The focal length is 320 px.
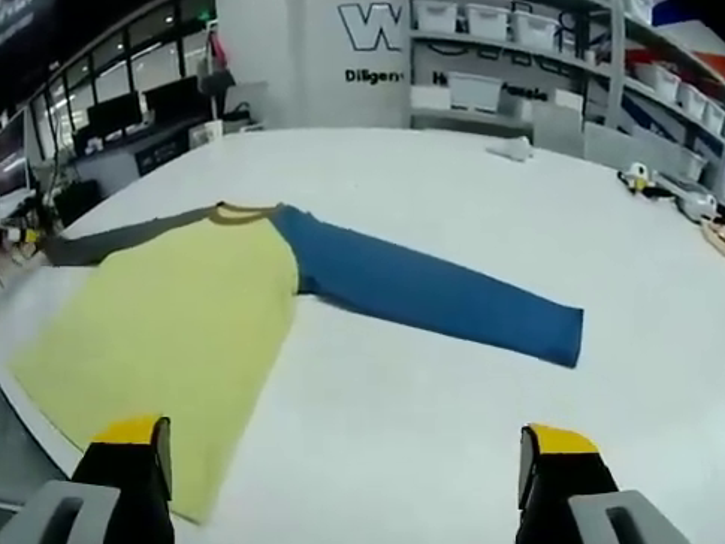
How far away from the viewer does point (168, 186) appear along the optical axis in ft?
2.191

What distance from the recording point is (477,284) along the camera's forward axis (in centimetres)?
33.5

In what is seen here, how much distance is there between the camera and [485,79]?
183.8cm

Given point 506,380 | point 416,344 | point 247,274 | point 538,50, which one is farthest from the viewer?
point 538,50

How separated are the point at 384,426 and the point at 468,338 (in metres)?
0.117

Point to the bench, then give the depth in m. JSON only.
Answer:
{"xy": [474, 401], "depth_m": 0.222}

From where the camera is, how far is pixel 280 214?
47.1 centimetres

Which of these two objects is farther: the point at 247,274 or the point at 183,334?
the point at 247,274

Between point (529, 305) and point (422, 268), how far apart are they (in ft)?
0.427

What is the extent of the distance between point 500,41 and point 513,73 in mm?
699

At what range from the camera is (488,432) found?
19.9 cm

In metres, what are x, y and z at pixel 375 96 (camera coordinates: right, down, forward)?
(0.135, -1.489, 2.395)

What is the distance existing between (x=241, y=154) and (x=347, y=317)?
73.9cm

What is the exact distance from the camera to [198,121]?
2.238 m

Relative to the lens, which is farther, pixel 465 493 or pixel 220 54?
pixel 220 54

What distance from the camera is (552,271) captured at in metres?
0.359

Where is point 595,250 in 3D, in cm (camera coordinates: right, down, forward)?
(37.0, -3.7, 40.2)

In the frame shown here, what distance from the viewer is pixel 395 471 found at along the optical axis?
0.179 m
